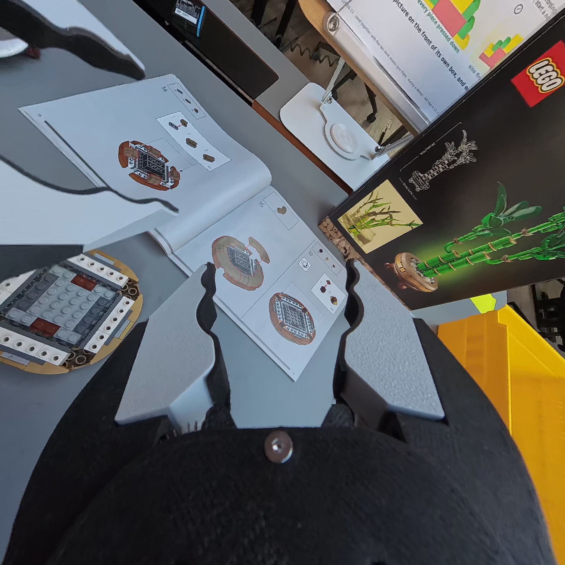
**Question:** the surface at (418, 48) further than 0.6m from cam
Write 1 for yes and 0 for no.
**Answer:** 0

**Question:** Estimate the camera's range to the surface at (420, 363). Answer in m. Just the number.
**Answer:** 0.073

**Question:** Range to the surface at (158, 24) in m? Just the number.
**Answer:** 0.327

